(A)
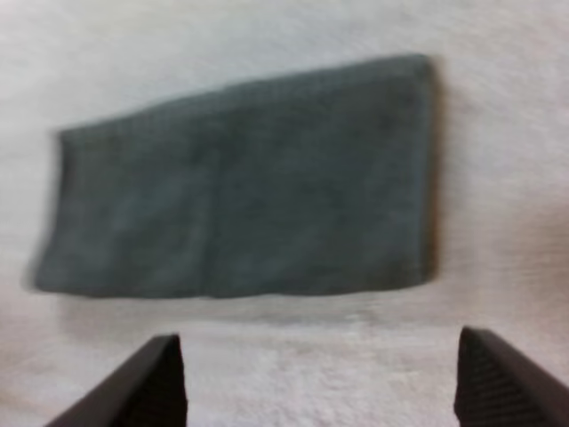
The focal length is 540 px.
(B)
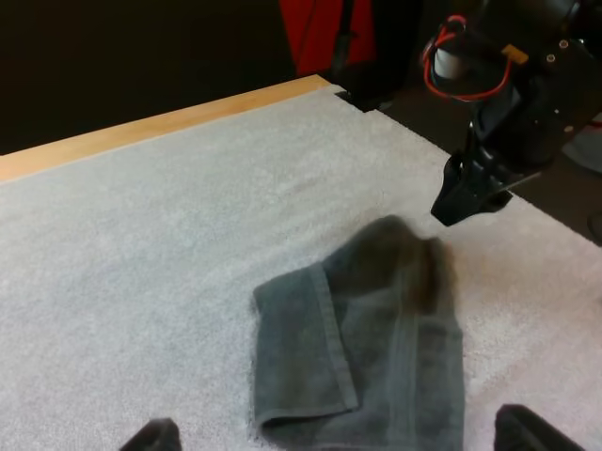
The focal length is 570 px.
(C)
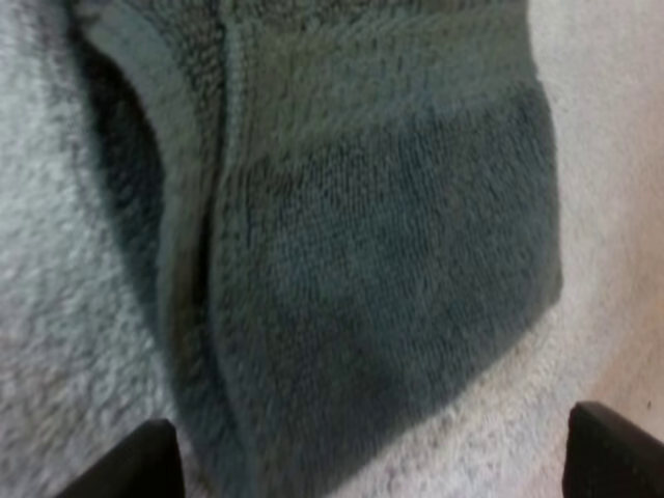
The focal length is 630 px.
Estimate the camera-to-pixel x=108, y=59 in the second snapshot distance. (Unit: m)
0.721 metres
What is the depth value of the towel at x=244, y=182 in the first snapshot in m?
0.341 metres
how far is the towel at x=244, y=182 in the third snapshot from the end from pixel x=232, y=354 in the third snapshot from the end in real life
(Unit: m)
0.105 metres
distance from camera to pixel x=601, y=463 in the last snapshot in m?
0.085 metres
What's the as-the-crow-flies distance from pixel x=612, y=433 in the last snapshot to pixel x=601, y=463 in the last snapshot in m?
0.004 metres
